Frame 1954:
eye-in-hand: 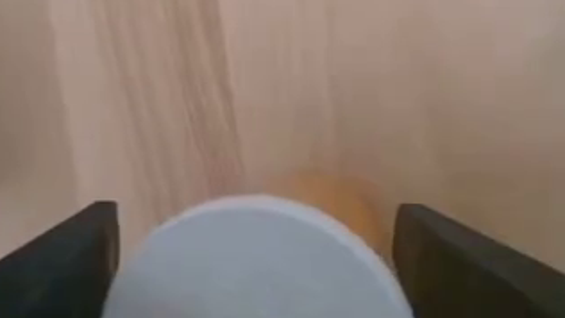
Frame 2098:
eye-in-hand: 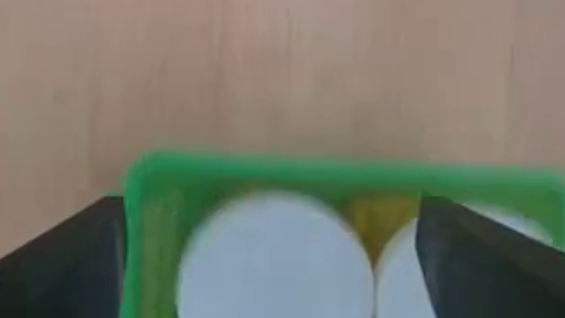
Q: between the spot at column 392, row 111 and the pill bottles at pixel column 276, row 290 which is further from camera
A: the spot at column 392, row 111
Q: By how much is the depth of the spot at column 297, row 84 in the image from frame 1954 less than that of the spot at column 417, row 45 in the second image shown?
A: 5.7 centimeters
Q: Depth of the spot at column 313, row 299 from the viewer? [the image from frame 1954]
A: about 7.5 centimeters
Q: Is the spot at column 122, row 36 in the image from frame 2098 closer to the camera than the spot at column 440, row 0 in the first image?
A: no
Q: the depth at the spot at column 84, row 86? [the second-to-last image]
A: about 14.8 centimeters
